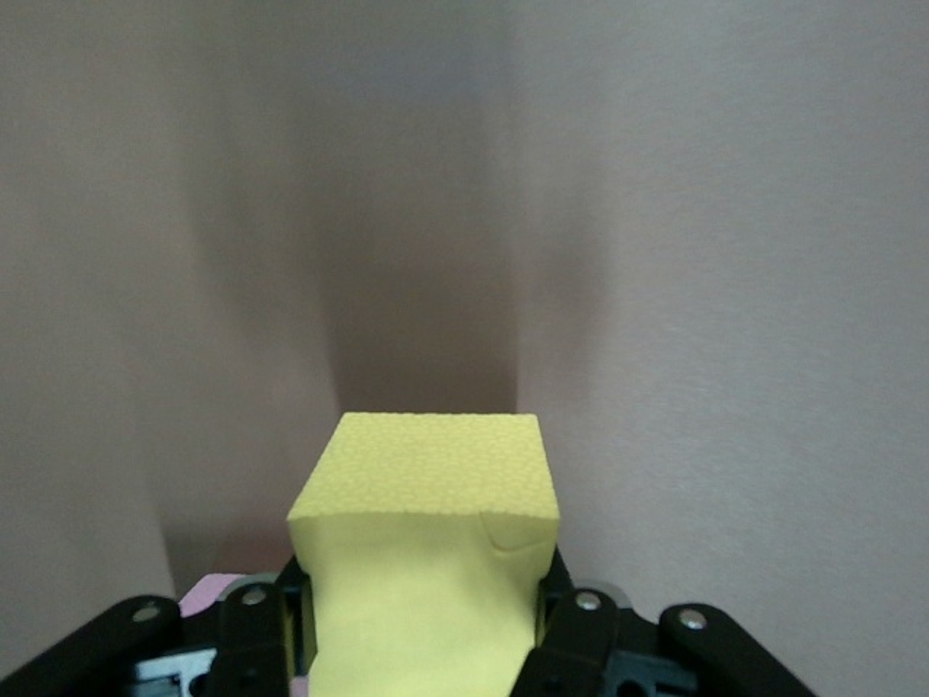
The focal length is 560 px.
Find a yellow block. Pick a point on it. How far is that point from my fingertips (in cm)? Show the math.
Where the fingertips would meet: pixel (433, 567), depth ≈ 16.4 cm
Yellow block: pixel (424, 516), depth ≈ 11.9 cm
Ahead = object depth − fingertip depth = 11.9 − 16.4 = -4.5 cm
Right of the fingertips ≈ 0.1 cm
Down from the fingertips ≈ -2.8 cm
Straight-line distance = √(ahead² + right² + down²) = √((-4.5)² + 0.1² + (-2.8)²) = 5.3 cm
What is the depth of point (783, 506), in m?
0.20
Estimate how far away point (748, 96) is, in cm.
16.6
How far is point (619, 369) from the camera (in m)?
0.19
